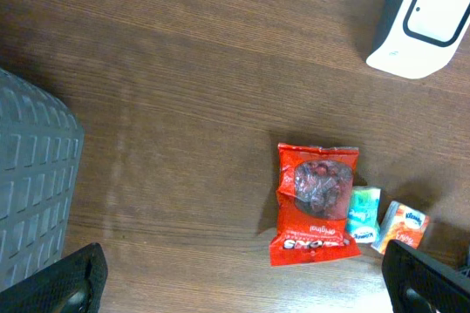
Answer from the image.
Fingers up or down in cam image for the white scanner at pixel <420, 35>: up
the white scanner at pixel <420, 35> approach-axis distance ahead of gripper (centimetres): 29.7
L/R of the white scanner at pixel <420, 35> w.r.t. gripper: right
